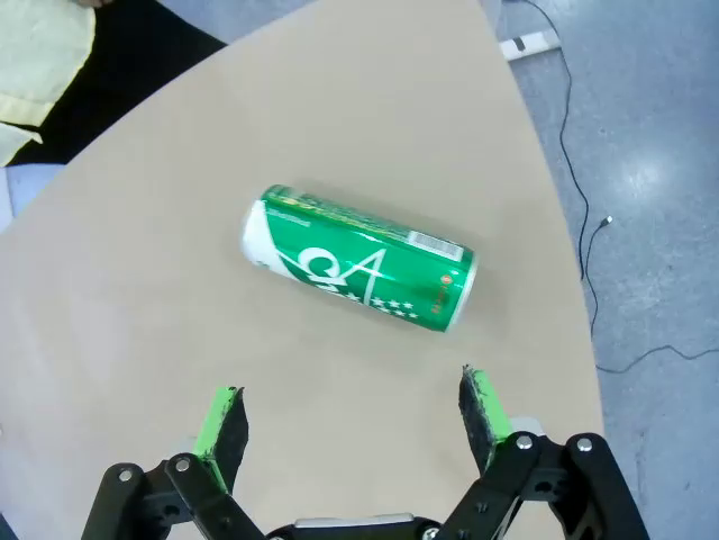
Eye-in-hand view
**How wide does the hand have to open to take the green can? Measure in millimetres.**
I'd estimate 47mm.

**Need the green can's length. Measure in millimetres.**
I'd put the green can at 130mm.

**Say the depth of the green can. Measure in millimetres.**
The depth is 215mm.

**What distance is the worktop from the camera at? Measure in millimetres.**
Roughly 328mm.

